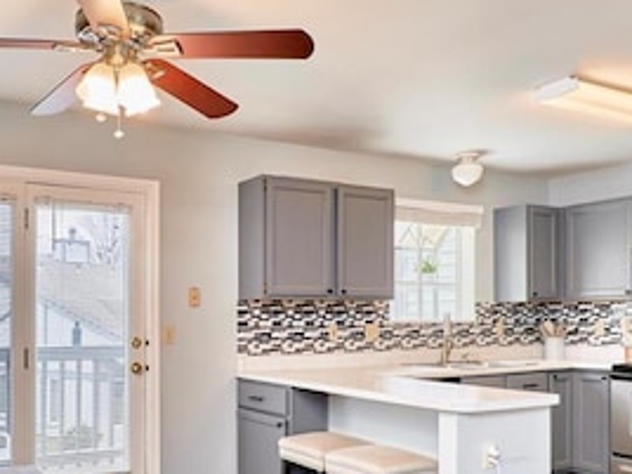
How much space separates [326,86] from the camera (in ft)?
11.8

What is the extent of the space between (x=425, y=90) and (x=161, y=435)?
2.44 meters

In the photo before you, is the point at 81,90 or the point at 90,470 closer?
the point at 81,90

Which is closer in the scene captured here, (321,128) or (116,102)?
(116,102)

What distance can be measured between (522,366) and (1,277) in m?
3.70

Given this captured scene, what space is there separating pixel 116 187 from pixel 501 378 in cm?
294

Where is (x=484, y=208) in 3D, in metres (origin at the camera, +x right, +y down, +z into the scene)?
(1.31, -0.20, 5.83)

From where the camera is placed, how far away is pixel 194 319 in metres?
4.14

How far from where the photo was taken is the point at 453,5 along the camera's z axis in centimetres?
279

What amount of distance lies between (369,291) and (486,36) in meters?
1.97

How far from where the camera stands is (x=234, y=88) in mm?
3591

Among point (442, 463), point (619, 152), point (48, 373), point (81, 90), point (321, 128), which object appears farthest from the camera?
point (619, 152)

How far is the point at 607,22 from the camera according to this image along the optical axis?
303cm

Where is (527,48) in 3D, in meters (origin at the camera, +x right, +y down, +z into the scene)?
(0.88, -0.80, 3.26)

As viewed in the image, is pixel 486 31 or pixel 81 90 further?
pixel 486 31

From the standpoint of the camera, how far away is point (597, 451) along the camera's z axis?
518 centimetres

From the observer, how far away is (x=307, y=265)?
4.37 metres

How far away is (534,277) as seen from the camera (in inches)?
225

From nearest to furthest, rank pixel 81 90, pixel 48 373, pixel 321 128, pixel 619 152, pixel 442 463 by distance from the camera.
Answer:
pixel 81 90, pixel 442 463, pixel 48 373, pixel 321 128, pixel 619 152

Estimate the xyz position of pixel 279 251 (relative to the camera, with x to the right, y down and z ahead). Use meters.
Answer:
(-0.25, 0.10, 4.25)

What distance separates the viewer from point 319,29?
2904mm

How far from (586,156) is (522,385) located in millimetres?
1753

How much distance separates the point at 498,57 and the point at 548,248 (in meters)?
2.85
